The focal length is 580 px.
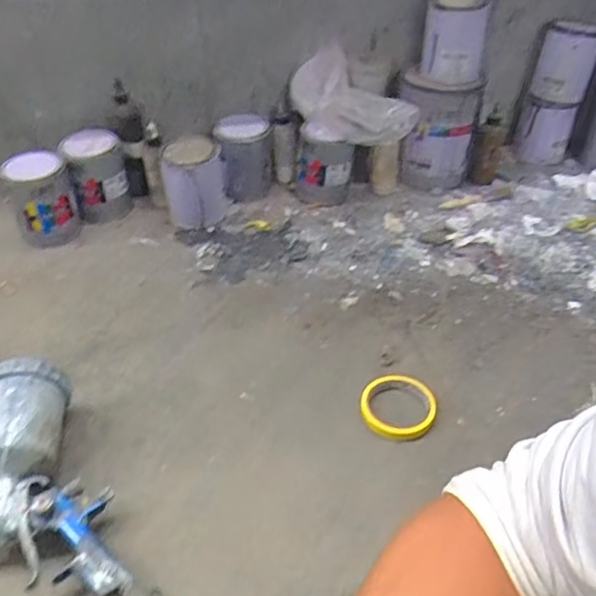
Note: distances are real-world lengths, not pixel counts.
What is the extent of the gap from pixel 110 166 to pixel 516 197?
767 millimetres

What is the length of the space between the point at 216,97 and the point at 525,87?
0.59m

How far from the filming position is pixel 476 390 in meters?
0.77

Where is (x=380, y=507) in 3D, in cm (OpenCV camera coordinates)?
(9.3, 23.5, 65.7)

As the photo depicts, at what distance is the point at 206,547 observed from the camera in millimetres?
658

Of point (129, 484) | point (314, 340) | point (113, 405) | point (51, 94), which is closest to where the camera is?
point (129, 484)

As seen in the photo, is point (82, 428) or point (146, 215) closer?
point (82, 428)

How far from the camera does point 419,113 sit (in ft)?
3.35

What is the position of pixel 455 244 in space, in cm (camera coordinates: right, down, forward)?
(27.5, -9.3, 101.8)

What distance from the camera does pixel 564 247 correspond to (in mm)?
1005

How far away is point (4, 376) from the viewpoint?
0.68 m

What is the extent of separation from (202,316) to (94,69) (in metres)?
0.48

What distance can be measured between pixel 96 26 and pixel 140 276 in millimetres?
415

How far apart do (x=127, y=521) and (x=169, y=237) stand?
53.9 cm

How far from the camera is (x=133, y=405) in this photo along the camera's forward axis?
777 millimetres

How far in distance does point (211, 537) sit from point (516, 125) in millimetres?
976

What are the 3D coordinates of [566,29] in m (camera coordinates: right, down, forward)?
(0.502, -0.502, 1.093)

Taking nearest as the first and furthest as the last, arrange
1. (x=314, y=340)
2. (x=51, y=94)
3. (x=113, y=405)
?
1. (x=113, y=405)
2. (x=314, y=340)
3. (x=51, y=94)

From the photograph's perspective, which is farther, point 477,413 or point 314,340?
point 314,340

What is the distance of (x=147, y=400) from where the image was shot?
78.4cm

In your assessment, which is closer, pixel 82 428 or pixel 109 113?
pixel 82 428

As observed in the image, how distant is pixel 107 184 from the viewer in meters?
1.05

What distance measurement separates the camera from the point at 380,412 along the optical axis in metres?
0.76
